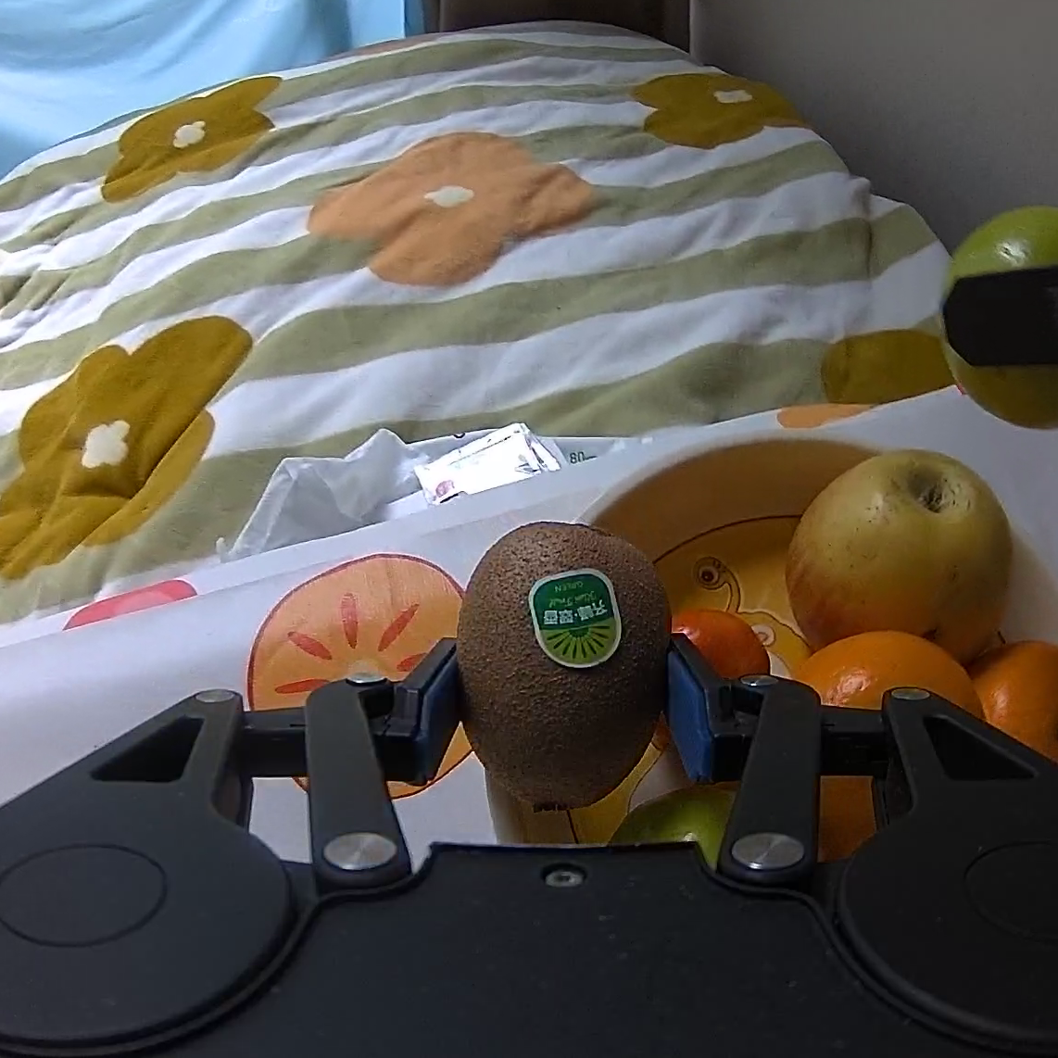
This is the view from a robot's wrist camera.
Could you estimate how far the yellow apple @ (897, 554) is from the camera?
6.7 inches from the camera.
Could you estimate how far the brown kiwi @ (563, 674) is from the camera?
4.9 inches from the camera.
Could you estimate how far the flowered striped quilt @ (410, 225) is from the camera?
25.1 inches from the camera.
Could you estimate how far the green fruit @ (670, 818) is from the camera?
5.4 inches from the camera.
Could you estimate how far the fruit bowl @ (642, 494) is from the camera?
8.4 inches from the camera.
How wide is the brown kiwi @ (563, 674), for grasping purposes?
My estimate is 1.6 inches.
